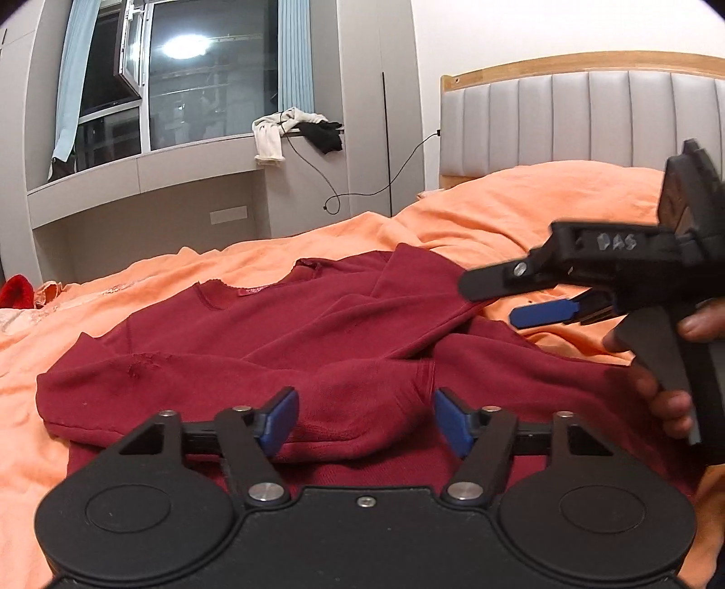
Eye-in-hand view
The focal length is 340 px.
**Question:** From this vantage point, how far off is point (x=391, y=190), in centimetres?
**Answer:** 196.7

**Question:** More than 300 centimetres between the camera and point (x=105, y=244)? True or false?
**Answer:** False.

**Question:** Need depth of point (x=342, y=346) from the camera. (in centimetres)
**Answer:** 28.0

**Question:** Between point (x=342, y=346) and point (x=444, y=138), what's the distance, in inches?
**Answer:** 58.3

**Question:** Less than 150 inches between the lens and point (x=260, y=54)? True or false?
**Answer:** True.

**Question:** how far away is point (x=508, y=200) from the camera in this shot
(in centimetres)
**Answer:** 56.9

